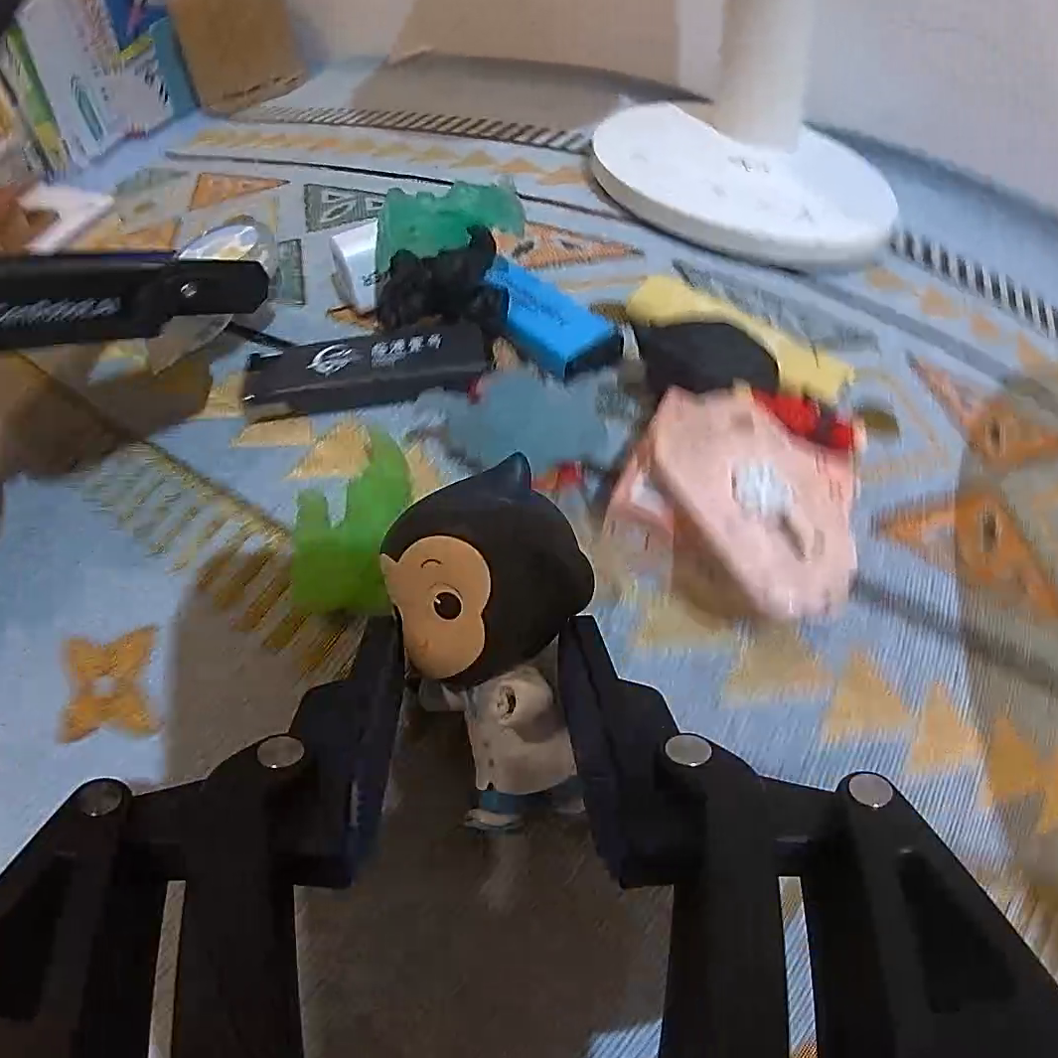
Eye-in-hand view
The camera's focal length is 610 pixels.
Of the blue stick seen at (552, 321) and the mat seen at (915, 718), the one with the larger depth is the blue stick.
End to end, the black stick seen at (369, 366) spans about 8.0 cm.
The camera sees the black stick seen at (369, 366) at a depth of 18.5 cm.
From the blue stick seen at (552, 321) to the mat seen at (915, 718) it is 15.7 cm.
